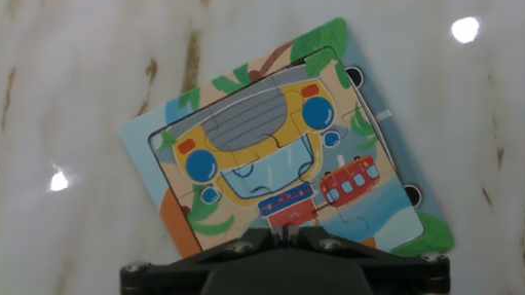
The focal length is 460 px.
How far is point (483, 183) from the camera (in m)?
0.270
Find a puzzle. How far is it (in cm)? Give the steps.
Position in the image: (264, 152)
Endpoints: (174, 242), (397, 131)
Size in pixels = √((397 − 174)² + (242 − 131)²) = 249 px
True size ≈ 14.3 cm
Distance from the camera = focal length × true size ÷ size in pixels = 460 × 14.3 ÷ 249 = 26.4 cm
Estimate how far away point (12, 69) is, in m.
0.271
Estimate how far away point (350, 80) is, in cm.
26.6
